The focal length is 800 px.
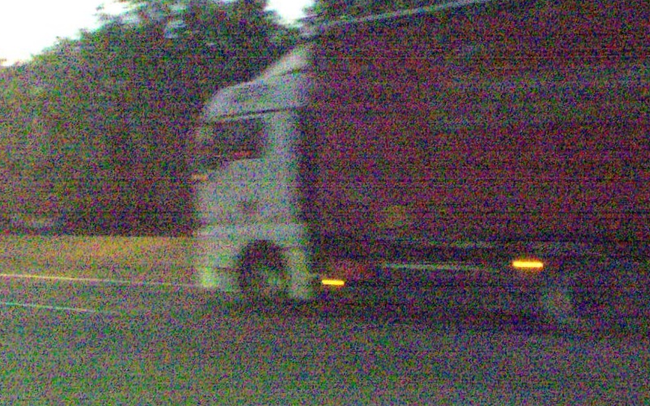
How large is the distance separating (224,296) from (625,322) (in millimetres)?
7310

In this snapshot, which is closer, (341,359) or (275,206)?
(341,359)

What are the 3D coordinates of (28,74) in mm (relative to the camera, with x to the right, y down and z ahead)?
(-25279, -10582, 70203)

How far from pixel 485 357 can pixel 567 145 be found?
107 inches

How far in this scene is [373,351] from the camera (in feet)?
27.6

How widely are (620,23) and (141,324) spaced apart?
22.7 ft

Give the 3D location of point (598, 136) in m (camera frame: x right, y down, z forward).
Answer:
(3.14, -0.73, 8.93)

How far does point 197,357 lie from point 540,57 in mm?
5141

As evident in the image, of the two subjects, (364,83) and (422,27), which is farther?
(364,83)

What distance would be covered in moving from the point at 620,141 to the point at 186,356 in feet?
17.2

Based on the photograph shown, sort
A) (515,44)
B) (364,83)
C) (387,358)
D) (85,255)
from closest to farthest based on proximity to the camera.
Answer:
(387,358), (515,44), (364,83), (85,255)

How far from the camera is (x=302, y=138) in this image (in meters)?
11.5

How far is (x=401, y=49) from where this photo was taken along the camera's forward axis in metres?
10.4

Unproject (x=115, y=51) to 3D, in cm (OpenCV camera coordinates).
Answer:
(-1366, -956, 5331)

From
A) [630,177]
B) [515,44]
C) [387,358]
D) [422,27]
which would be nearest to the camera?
[387,358]

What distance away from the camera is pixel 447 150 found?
10.1 m

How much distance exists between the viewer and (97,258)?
24.1m

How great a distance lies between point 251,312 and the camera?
1173 centimetres

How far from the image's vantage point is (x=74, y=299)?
1382cm

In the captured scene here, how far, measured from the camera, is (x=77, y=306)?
41.5 feet

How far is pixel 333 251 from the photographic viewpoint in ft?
37.5

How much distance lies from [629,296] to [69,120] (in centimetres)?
6530

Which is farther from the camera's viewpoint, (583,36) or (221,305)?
(221,305)
